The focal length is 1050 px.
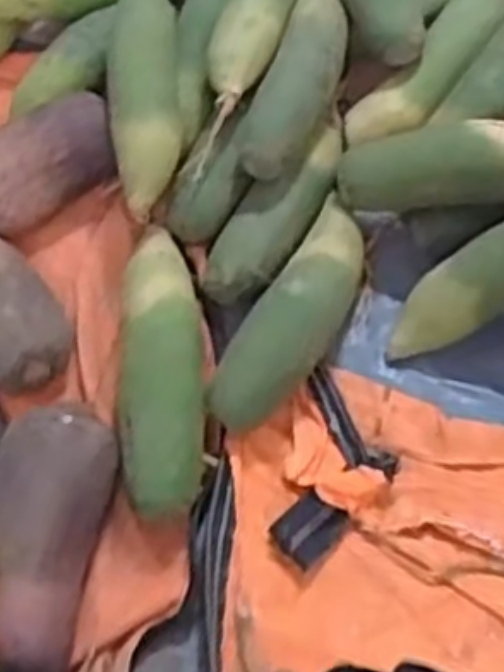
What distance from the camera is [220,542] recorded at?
0.731m

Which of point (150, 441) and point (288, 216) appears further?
point (288, 216)

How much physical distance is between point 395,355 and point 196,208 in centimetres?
18.7

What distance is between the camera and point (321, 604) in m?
0.720

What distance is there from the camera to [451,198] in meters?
0.785

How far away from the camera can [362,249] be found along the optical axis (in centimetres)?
81.6

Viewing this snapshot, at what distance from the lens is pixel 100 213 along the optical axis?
2.862 feet

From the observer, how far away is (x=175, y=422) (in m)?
0.715

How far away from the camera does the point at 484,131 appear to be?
755mm

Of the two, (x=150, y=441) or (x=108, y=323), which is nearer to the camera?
(x=150, y=441)

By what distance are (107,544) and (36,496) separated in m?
0.079

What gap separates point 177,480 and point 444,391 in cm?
21.2

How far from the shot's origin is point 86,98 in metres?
0.837

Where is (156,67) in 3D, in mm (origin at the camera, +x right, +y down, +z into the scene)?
(-76, -212, 815)

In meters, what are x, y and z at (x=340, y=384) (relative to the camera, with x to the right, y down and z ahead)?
(0.065, 0.034, 0.796)

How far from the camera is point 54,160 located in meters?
0.805

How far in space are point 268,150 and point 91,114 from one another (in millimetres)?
154

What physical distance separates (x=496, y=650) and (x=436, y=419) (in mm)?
154

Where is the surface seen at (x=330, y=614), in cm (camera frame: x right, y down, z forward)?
(5.0, 17.6, 71.9)

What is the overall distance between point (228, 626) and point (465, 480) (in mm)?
189
